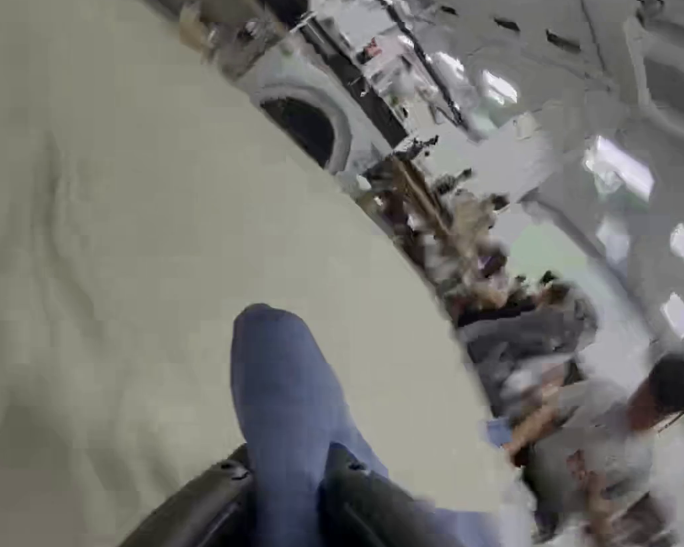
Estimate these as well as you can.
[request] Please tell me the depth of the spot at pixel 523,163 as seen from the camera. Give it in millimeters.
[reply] About 6476 millimeters
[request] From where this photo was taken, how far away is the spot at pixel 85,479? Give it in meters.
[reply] About 0.133 meters
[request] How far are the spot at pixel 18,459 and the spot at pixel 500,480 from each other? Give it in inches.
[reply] About 33.3 inches
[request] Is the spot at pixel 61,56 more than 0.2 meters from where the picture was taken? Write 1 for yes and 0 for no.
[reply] 1
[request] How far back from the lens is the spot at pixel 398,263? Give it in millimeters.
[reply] About 1152 millimeters
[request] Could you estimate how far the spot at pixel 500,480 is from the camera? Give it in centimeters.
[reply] About 70.1 centimeters
